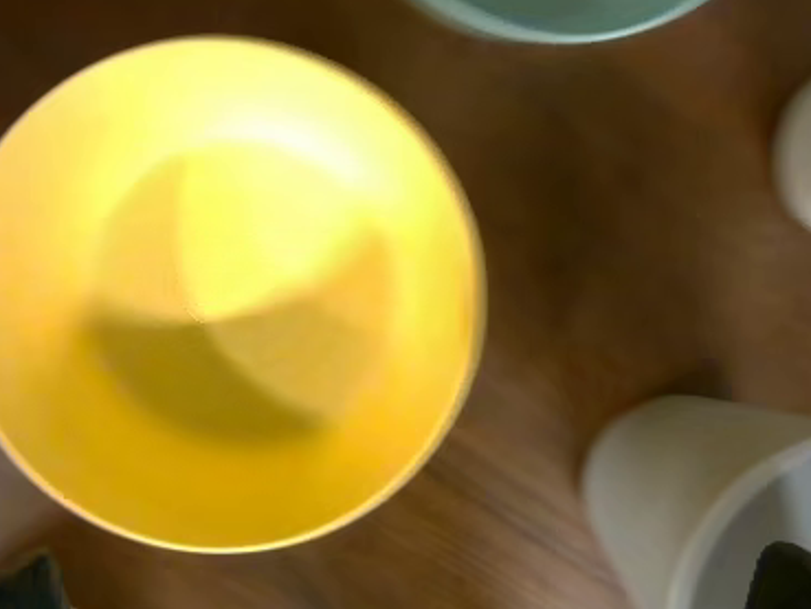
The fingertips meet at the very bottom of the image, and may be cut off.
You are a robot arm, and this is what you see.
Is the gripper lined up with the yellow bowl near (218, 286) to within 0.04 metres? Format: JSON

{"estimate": false}

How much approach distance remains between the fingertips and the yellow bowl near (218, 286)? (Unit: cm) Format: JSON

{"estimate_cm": 12.4}

